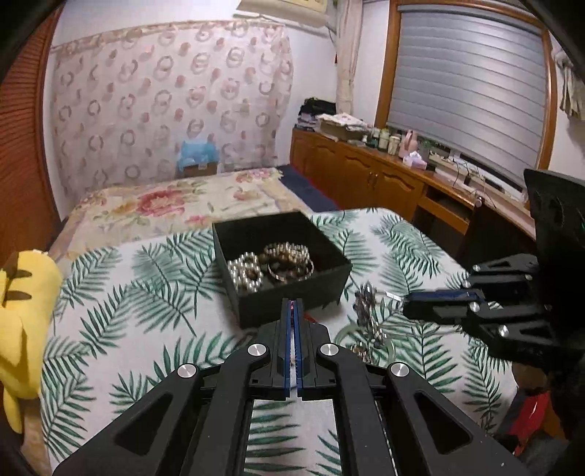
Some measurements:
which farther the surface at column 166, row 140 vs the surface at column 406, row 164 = the surface at column 166, row 140
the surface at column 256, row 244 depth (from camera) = 0.31 m
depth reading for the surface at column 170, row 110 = 1.45 m
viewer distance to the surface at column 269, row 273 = 0.28 m
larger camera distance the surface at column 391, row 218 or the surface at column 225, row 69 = the surface at column 225, row 69
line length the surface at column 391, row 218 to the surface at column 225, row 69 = 1.98 m
